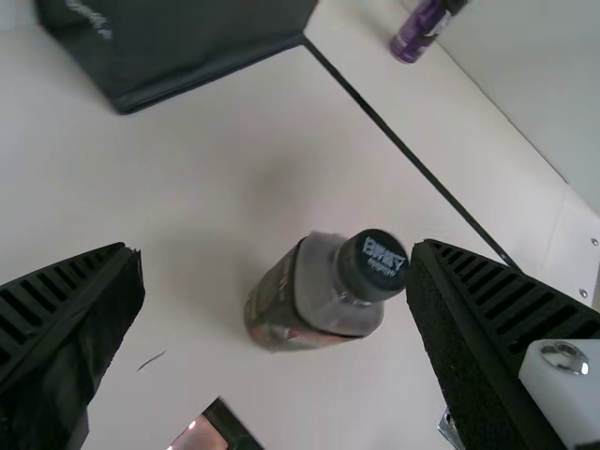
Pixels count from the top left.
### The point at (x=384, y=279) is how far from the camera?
about 204 mm

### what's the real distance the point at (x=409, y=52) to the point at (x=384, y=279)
about 517 mm

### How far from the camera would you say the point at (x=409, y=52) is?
about 597 mm

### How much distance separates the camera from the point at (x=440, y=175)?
about 525 mm

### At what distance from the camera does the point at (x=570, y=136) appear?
about 646 mm

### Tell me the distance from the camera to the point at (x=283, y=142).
about 422 mm

